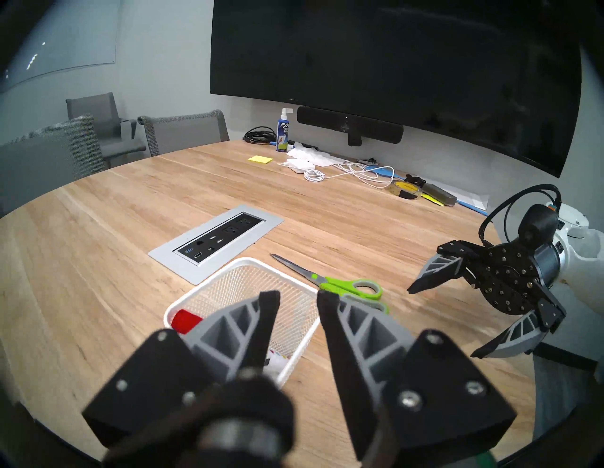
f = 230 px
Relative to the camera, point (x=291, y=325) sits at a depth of 0.217 metres.
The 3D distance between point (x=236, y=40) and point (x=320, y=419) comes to 1.403 metres.
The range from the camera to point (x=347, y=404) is 0.065 metres.
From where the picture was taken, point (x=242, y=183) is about 0.662 metres away.
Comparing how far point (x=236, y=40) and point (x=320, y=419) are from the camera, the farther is point (x=236, y=40).
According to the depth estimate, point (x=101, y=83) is 1.581 metres from the camera.
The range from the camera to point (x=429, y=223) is 0.595 metres.
